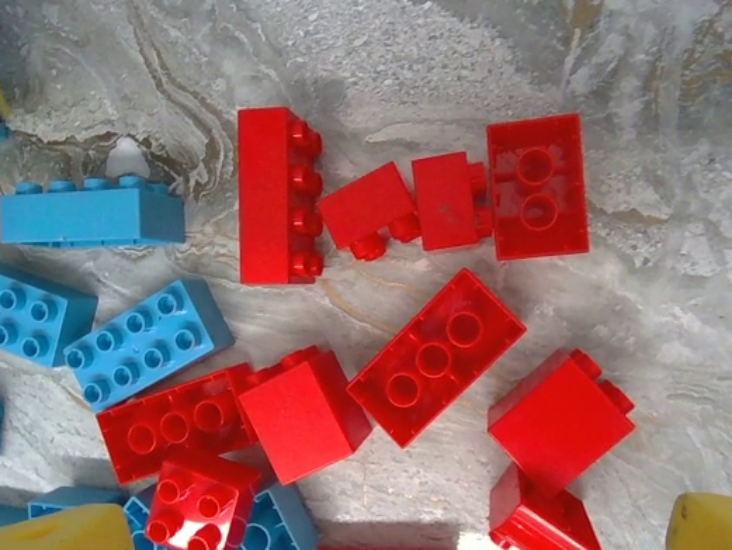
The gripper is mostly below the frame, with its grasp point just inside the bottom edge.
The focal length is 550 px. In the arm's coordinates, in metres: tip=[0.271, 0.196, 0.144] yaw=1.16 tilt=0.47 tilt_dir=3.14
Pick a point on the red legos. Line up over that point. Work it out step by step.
Red legos: at (434, 356)
Spot straight below the gripper: (462, 399)
Gap right in the picture ≈ -0.008 m
Gap up in the picture ≈ 0.019 m
Picture right, in the arm's axes = (cos(yaw), sin(yaw)) = (cos(1.16), sin(1.16)) = (0.399, 0.917)
Picture up, in the arm's axes = (-sin(yaw), cos(yaw)) = (-0.917, 0.399)
Move = gap right · picture right + gap up · picture up = -0.008 · (0.399, 0.917) + 0.019 · (-0.917, 0.399) = (-0.021, 0.000) m
Target = tip + move = (0.271, 0.196) + (-0.021, 0.000) = (0.250, 0.196) m
Distance to move = √((-0.021)² + 0.000²) = 0.021 m
Lined up already (within 0.02 m)? 0.021 ≥ 0.02, so no
